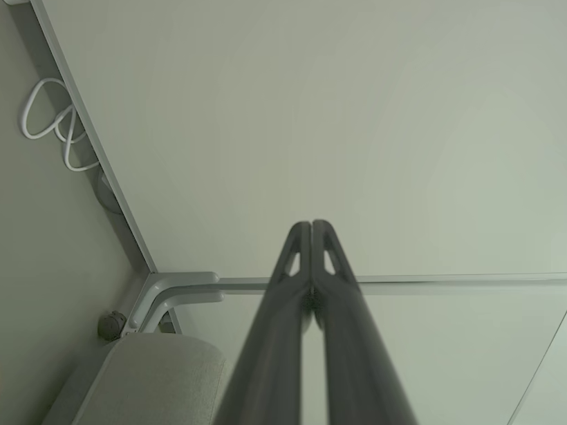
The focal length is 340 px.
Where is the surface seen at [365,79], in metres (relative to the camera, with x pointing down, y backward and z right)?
(-0.243, -0.597, 0.150)

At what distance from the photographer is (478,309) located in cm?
90.2

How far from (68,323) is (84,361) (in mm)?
90

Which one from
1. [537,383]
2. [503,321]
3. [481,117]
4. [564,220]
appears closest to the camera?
[481,117]

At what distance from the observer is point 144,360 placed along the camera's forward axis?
671 millimetres

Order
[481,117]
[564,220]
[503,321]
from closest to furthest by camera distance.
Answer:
[481,117], [564,220], [503,321]

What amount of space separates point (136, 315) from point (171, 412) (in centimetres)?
35.6

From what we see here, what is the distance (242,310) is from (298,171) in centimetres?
51.6

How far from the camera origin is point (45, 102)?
698mm

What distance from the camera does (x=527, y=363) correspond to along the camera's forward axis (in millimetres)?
1027

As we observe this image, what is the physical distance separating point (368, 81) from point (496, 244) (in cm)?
52.6

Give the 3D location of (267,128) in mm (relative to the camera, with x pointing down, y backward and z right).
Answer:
(-168, -675, -29)

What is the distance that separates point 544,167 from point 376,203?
36.3cm

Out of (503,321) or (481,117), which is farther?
(503,321)

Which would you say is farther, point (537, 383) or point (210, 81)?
point (537, 383)

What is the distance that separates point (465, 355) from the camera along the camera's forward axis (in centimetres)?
103.0

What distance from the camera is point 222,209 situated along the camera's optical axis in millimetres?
809

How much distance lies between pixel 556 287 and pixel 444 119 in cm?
59.4

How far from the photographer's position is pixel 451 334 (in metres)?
0.977

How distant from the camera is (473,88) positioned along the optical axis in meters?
0.579

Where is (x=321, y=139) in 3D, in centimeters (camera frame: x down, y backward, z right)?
(-14.9, -67.6, 7.9)

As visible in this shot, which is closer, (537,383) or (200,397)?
(200,397)

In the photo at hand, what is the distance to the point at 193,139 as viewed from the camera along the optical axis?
70.7 cm
